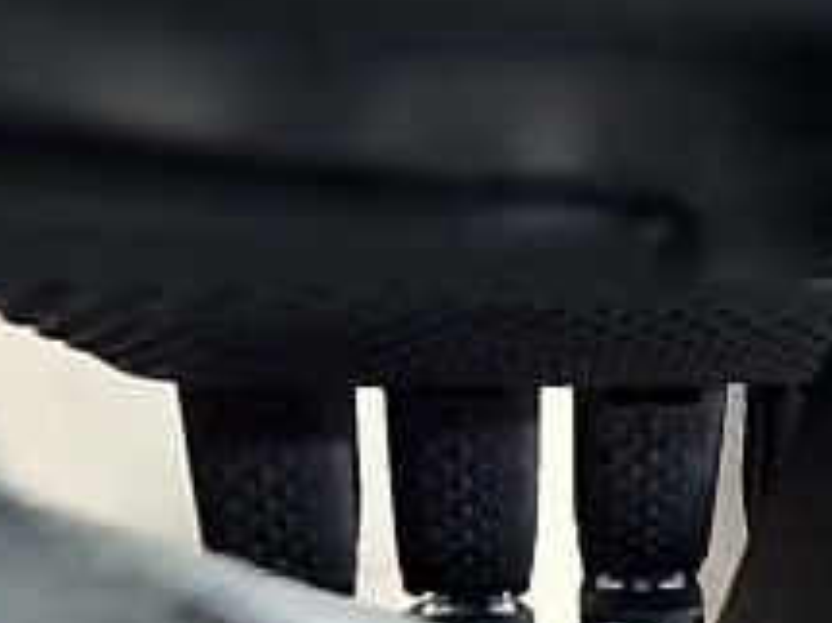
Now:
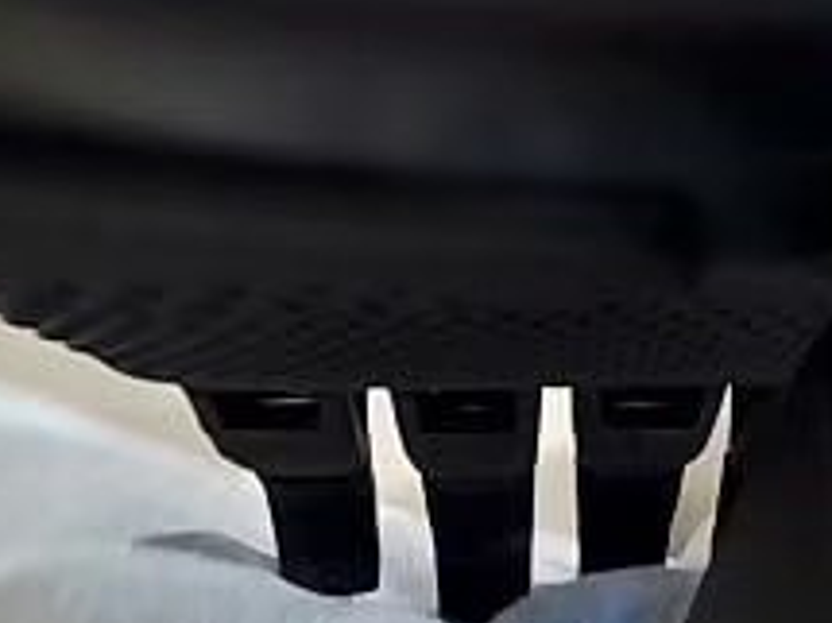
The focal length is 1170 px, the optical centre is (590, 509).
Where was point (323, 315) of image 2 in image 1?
on the gripper
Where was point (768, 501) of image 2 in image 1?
on the gripper
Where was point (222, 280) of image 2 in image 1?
on the gripper
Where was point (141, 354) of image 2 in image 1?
on the gripper
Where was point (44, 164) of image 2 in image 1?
on the gripper
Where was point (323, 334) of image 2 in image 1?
on the gripper
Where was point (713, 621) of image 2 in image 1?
on the gripper
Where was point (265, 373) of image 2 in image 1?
on the gripper
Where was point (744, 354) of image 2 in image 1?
on the gripper
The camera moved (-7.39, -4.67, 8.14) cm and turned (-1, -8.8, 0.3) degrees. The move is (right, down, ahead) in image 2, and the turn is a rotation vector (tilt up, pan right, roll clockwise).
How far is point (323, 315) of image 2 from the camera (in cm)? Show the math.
In image 1: it moves with the camera, so can't triangulate
Estimated depth ≈ 8.0 cm
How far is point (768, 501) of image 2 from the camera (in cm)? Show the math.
In image 1: it moves with the camera, so can't triangulate
Estimated depth ≈ 8.3 cm
